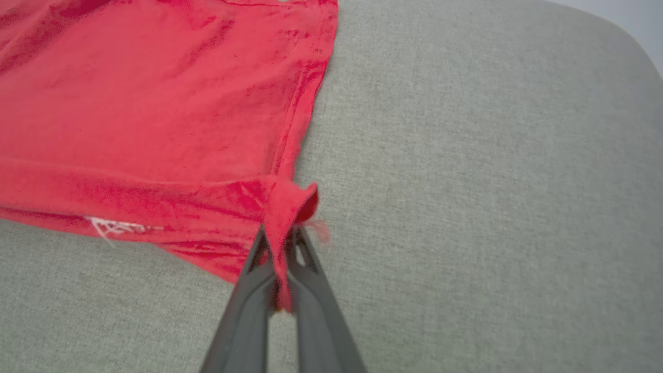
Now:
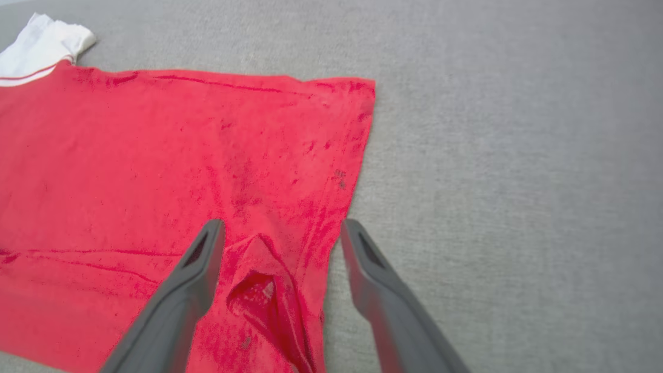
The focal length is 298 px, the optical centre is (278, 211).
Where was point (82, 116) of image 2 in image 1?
[53, 77]
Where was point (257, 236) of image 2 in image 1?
moved
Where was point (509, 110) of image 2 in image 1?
[464, 118]
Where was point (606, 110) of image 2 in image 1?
[548, 128]
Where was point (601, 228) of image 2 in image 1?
[530, 229]
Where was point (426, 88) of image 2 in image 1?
[392, 90]
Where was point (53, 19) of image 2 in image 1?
out of view
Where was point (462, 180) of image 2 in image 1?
[414, 175]
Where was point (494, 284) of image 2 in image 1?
[432, 270]
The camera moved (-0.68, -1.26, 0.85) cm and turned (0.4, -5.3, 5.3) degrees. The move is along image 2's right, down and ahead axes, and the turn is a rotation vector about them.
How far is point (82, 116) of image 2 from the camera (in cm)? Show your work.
In image 1: (53, 77)
Lens distortion: too large to triangulate
Estimated depth ≈ 25.2 cm
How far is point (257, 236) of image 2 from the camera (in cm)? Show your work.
In image 1: it moved, so can't triangulate
Estimated depth ≈ 17.7 cm
